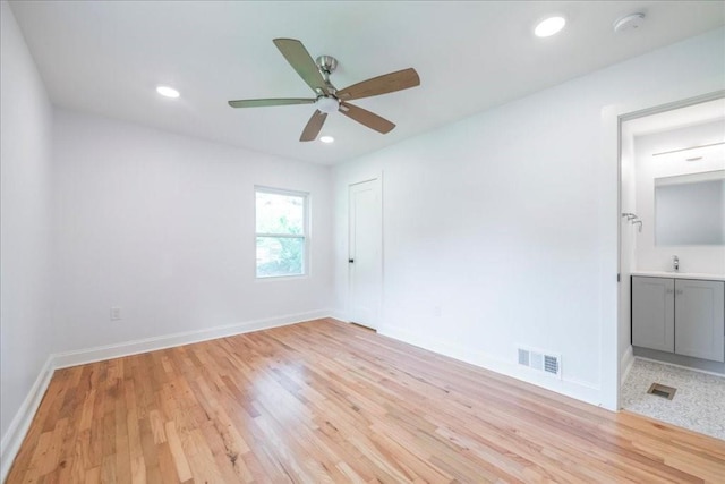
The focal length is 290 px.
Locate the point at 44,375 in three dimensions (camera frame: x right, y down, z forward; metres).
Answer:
(-2.70, 1.14, 2.47)

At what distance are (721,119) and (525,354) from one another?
3082mm

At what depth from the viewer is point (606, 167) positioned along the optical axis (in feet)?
6.97

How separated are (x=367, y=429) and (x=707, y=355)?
10.6 feet

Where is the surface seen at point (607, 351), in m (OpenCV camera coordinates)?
(1.77, 0.79, 2.10)

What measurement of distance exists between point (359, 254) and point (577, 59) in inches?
125

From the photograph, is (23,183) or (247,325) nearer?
(23,183)

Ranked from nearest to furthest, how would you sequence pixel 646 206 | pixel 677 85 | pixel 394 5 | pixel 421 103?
1. pixel 394 5
2. pixel 677 85
3. pixel 421 103
4. pixel 646 206

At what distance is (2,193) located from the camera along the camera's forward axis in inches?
63.6

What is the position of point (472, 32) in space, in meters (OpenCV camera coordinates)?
(0.68, -1.30, 1.80)

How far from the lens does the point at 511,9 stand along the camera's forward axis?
1625 mm

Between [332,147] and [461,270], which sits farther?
[332,147]

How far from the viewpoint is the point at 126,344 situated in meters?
3.13

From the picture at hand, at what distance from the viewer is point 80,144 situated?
295cm

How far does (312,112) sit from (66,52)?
1.78 meters

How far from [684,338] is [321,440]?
11.5ft

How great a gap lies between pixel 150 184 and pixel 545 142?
13.3ft

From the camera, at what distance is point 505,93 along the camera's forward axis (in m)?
2.51

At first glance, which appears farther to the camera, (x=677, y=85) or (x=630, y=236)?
(x=630, y=236)

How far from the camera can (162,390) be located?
7.77ft

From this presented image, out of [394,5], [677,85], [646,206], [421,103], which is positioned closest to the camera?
[394,5]

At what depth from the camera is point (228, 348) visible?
3.34 metres

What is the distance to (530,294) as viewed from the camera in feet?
8.28
